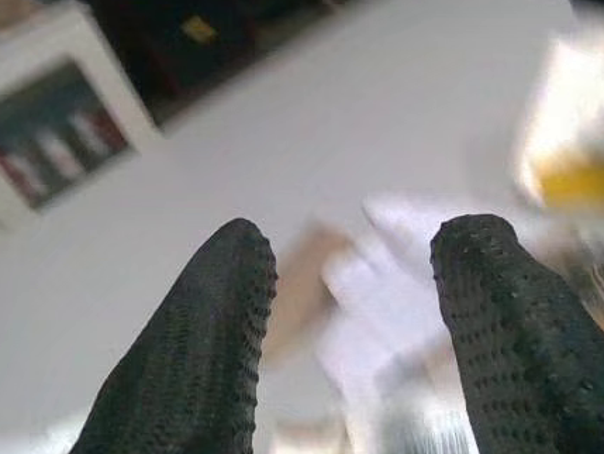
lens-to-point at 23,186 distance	109.8 cm
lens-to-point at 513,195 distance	33.9 cm
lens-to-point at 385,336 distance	28.4 cm
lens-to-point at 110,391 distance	6.4 cm
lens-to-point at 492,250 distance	8.2 cm
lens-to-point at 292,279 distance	36.1 cm
